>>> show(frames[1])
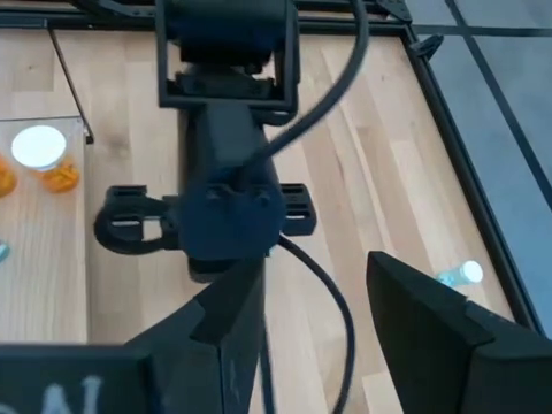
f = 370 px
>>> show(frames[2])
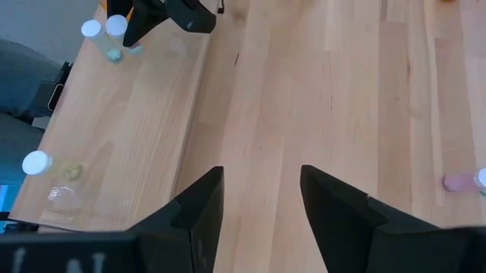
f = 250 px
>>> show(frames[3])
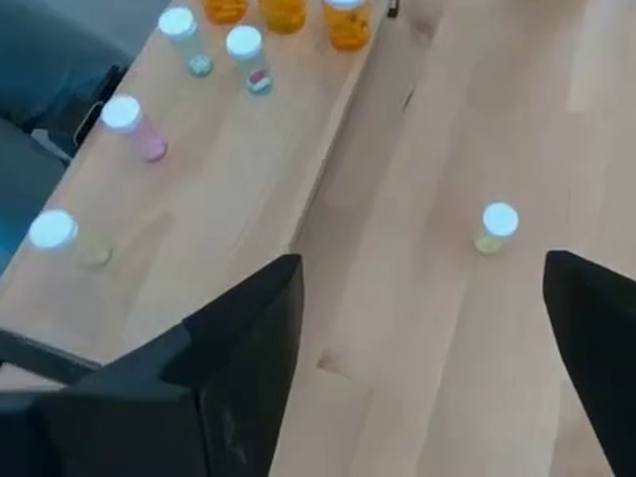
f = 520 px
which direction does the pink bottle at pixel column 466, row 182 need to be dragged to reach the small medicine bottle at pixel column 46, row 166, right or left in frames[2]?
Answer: left
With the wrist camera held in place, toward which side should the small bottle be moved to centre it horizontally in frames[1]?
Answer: right
